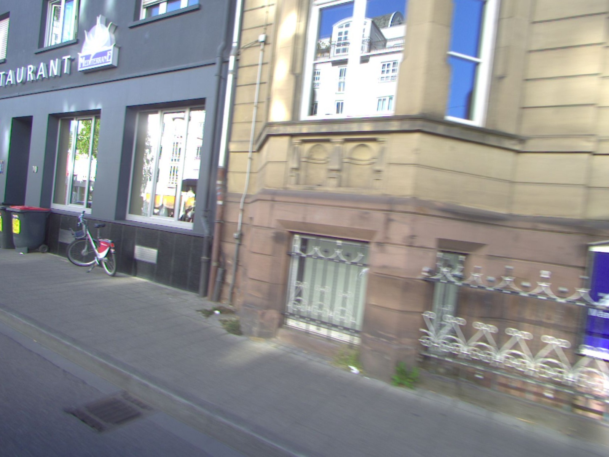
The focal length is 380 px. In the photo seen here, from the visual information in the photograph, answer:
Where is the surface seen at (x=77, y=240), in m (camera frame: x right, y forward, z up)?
(-4.66, 7.76, -0.25)

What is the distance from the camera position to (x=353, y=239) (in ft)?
13.7

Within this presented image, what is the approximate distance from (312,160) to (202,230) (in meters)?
2.87

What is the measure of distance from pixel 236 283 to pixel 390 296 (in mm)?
2978

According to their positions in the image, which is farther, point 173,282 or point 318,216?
point 173,282

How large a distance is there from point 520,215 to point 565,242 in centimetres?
50

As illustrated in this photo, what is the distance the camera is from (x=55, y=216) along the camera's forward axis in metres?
9.20

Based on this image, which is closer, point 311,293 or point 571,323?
point 571,323

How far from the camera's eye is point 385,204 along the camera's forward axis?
390cm

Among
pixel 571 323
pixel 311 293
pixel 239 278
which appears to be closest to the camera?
pixel 571 323

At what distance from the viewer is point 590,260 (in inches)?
146

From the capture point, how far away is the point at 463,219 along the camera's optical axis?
3.91 m

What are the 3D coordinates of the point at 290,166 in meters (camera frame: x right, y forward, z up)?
(-0.17, 4.67, 0.73)

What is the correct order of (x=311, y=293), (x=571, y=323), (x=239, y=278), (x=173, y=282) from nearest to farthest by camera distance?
(x=571, y=323) → (x=311, y=293) → (x=239, y=278) → (x=173, y=282)

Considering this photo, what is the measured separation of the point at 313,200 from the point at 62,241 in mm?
7615

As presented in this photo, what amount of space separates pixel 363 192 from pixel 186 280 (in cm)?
403

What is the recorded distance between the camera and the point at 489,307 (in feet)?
13.1

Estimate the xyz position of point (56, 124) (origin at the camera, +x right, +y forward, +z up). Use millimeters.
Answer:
(-6442, 9907, 2597)

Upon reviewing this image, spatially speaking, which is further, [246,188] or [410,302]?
[246,188]

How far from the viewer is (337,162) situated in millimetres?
4333

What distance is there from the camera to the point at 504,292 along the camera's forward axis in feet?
11.3

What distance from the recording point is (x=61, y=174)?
10.2 meters

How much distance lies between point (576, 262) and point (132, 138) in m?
8.19
